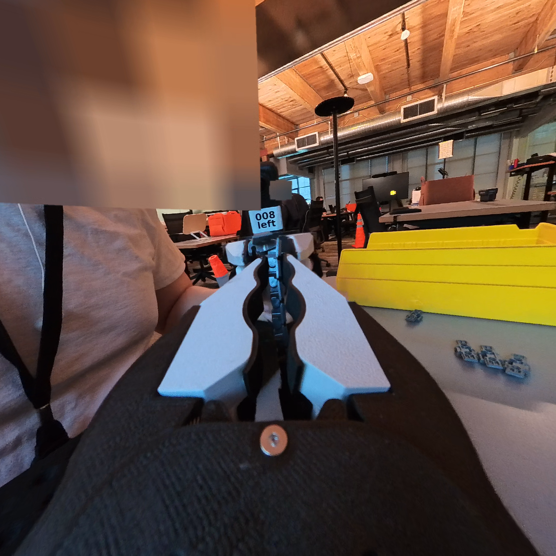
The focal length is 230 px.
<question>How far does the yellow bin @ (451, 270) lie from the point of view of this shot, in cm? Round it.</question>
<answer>31</answer>
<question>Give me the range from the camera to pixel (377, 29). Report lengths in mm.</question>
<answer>3441</answer>
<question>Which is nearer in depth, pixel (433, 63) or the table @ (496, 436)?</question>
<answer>table @ (496, 436)</answer>
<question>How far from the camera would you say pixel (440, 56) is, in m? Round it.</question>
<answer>4.21</answer>
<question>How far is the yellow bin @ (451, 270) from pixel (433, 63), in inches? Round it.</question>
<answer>251</answer>
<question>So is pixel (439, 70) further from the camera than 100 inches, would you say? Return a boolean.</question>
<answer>True</answer>
